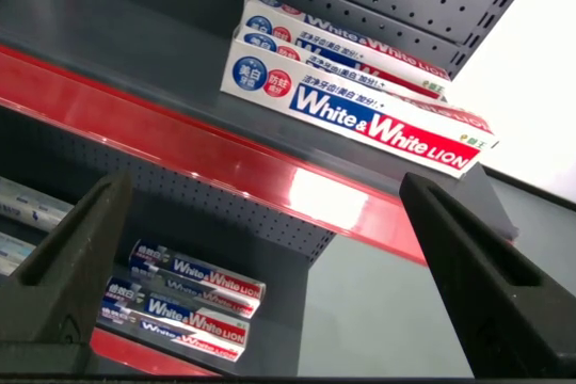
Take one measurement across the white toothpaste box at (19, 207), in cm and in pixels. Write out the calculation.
Real size: about 5.7 cm
Endpoints: (15, 219), (27, 188)
Size in pixels = sqrt((27 - 15)^2 + (219 - 188)^2) = 33 px
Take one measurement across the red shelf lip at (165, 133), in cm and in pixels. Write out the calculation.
Real size: about 4.0 cm
Endpoints: (154, 162), (174, 111)
Size in pixels = sqrt((174 - 154)^2 + (162 - 111)^2) = 55 px
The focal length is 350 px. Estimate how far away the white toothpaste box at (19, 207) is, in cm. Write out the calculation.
Depth = focal length * real size / size in pixels = 350 * 5.7 / 33 = 60.5 cm
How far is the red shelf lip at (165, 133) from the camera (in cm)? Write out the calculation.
Depth = focal length * real size / size in pixels = 350 * 4.0 / 55 = 25.5 cm
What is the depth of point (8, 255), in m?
0.502
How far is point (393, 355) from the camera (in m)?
1.295
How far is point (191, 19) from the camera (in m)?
0.384
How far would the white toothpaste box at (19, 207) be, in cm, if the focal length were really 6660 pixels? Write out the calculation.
Depth = focal length * real size / size in pixels = 6660 * 5.7 / 33 = 1150.4 cm
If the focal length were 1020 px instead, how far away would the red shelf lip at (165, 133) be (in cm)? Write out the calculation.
Depth = focal length * real size / size in pixels = 1020 * 4.0 / 55 = 74.2 cm
